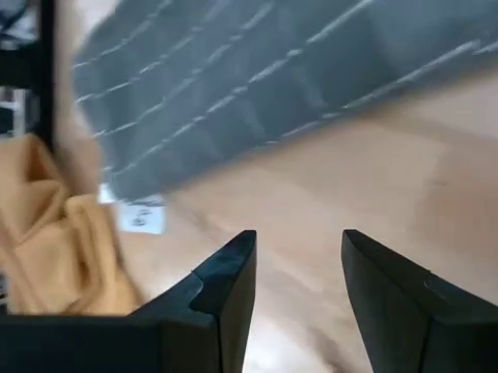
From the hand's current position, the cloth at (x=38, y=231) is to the left.
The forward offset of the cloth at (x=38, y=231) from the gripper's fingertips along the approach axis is 210mm.
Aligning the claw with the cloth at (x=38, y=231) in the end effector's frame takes 252mm to the left and 112mm down.
